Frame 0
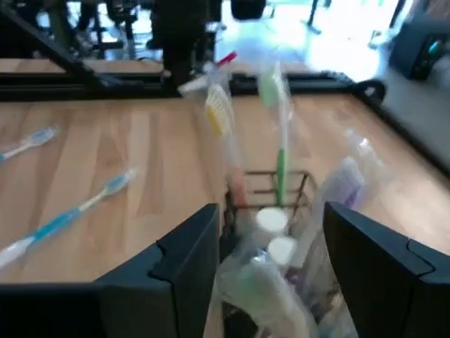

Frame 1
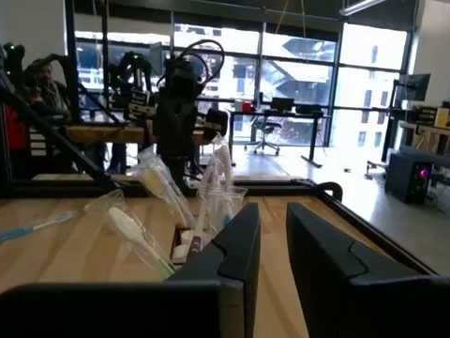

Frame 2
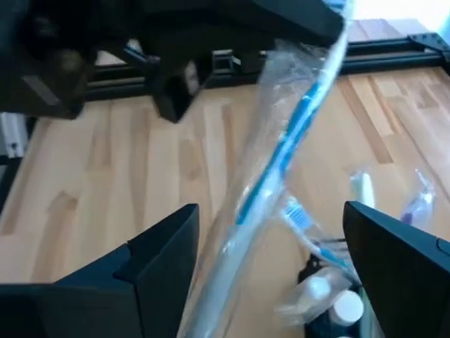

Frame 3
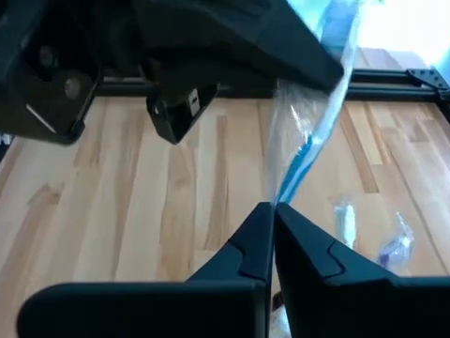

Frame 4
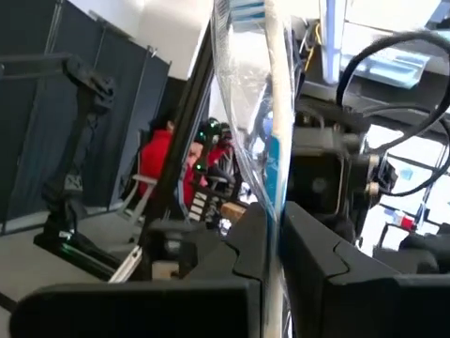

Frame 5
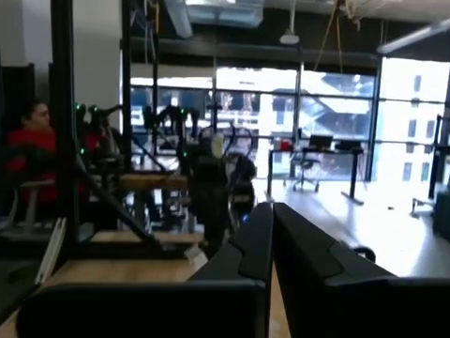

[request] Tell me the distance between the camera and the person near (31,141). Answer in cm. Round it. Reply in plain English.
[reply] 218cm, roughly.
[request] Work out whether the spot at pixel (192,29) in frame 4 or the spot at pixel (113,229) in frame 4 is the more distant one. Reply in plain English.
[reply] The spot at pixel (192,29) in frame 4 is further.
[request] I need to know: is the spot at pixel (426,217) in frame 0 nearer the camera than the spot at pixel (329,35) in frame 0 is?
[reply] Yes.
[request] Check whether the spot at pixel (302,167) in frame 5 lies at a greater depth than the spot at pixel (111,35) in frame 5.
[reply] Yes.
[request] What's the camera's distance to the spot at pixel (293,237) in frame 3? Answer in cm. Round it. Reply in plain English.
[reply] Close to 8cm.
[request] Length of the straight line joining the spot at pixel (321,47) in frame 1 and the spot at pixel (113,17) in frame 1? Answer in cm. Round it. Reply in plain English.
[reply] Just about 294cm.
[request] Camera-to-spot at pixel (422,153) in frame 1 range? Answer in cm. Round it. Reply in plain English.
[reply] Estimated at 303cm.
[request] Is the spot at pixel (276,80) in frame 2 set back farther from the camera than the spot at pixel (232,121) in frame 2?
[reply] No.
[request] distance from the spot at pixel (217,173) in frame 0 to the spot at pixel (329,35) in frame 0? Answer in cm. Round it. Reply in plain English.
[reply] Somewhere around 384cm.
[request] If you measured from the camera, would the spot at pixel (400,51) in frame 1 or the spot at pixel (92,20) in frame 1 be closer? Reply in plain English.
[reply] It looks like the spot at pixel (92,20) in frame 1 is nearer.
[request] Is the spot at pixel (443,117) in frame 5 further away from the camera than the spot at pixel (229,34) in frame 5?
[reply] No.
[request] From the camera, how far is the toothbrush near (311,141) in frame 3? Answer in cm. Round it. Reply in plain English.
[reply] About 12cm from the camera.
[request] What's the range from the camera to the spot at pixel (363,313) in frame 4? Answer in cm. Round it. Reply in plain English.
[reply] 5cm.
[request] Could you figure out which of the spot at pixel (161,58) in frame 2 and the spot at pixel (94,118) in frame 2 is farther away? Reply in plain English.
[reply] The spot at pixel (94,118) in frame 2.
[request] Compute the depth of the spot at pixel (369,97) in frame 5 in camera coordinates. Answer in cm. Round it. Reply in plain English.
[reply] Its depth is about 452cm.
